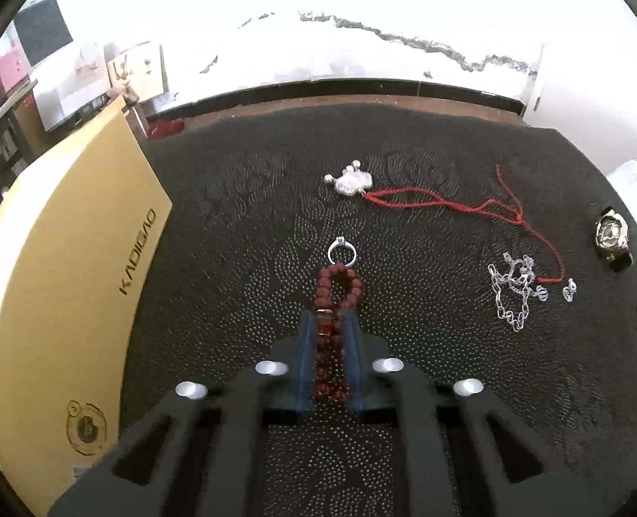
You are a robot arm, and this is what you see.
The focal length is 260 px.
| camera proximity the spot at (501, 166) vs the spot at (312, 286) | The spot at (312, 286) |
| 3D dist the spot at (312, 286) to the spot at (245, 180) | 12 centimeters |
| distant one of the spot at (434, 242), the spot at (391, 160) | The spot at (391, 160) |
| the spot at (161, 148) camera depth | 28 centimeters |
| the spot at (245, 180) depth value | 22 centimeters |
